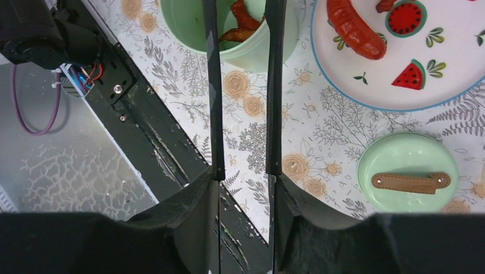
When the fruit-printed plate seen at (430, 68) is moved to the food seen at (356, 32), does it go right or left in the photo? -> left
i'm wondering: would 36 centimeters forward take the fingertips past the food? Return a boolean. -> true
